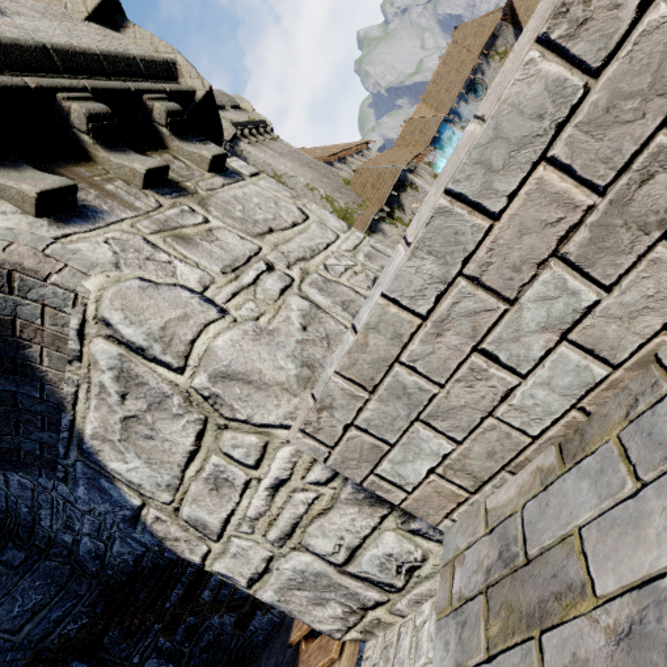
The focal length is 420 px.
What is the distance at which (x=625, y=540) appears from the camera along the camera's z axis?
3.90 ft

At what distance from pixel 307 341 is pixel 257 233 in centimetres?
142

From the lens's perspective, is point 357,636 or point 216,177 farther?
point 216,177

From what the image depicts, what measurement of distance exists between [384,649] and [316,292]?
2.90m

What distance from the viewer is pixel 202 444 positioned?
2.82 meters

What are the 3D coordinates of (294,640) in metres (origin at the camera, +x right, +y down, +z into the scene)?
(-0.42, 3.36, 4.52)

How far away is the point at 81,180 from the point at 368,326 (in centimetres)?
286

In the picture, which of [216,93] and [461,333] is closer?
[461,333]

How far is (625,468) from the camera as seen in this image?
1357mm

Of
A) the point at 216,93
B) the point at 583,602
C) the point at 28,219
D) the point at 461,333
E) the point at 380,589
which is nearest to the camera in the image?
the point at 583,602

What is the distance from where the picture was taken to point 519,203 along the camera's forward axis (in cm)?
140

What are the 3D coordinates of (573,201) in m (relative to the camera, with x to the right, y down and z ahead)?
(0.79, -0.44, 1.35)

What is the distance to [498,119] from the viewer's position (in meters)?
1.31

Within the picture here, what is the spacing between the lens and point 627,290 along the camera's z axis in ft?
4.65

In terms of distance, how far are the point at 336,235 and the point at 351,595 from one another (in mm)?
3486

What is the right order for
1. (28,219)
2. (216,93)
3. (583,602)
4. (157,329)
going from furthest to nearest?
(216,93) → (28,219) → (157,329) → (583,602)

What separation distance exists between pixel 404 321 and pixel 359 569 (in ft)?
7.08

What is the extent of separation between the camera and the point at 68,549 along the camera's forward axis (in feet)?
26.5

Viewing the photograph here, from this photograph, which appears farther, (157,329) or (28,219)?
(28,219)

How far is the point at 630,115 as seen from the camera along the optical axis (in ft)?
3.94

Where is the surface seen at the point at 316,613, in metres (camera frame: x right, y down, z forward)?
(-0.13, 2.36, 3.46)

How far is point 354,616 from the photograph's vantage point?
10.9ft

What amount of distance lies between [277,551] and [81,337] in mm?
2034
